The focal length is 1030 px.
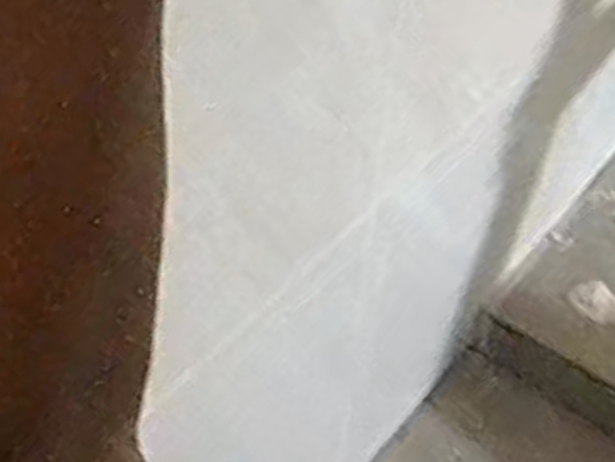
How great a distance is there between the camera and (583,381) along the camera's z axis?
1.090 metres

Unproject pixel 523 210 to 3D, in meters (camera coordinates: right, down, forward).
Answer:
(0.244, -0.023, 1.172)

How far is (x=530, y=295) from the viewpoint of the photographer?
1116mm

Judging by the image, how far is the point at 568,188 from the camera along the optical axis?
1227mm

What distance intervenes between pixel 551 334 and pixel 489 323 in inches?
2.58

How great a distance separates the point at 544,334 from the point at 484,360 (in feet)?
0.287

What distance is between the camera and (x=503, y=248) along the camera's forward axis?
3.689 ft

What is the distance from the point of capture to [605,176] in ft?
4.174

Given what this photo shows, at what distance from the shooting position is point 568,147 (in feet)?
4.167

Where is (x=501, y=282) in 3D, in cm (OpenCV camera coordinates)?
(20.8, 5.5, 110.7)

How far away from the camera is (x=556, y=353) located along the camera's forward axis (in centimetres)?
109.0

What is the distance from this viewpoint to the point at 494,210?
1106 mm

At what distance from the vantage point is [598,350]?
42.96 inches

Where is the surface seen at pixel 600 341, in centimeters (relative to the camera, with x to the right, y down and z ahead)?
(31.1, 11.8, 109.9)
